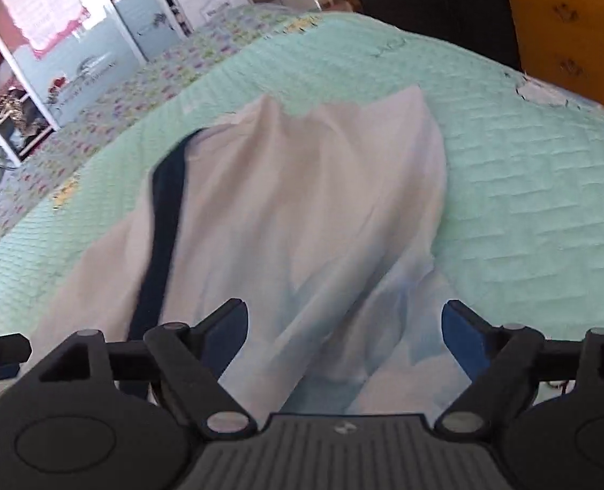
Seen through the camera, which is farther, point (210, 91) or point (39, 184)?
point (39, 184)

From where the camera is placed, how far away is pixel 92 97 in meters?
1.99

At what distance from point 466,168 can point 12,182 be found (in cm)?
153.7

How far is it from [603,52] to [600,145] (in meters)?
0.80

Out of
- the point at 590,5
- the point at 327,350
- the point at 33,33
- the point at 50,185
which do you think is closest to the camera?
the point at 327,350

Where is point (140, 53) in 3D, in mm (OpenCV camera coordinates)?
(-957, -1059, 1963)

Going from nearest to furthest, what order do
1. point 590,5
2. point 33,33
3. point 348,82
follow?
point 348,82 < point 590,5 < point 33,33

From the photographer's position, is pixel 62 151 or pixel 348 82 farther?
pixel 62 151

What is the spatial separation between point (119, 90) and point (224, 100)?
34.12 inches

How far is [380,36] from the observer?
465 millimetres

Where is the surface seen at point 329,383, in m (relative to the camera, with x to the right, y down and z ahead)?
(0.011, 0.062, 0.171)

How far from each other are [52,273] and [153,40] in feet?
6.50

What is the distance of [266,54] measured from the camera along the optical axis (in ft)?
2.02

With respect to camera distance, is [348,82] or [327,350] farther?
[348,82]

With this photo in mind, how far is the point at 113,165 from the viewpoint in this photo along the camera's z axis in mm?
619

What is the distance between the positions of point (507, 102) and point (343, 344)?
0.23m

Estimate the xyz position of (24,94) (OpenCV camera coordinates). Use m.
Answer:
(-1.734, -0.855, 1.885)

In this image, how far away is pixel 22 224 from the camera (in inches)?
28.45

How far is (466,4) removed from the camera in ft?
2.81

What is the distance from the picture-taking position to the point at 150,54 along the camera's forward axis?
1989mm

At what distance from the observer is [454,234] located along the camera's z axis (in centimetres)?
21.6

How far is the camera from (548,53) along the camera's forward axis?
846 millimetres

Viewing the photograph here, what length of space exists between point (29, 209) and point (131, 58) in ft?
5.12
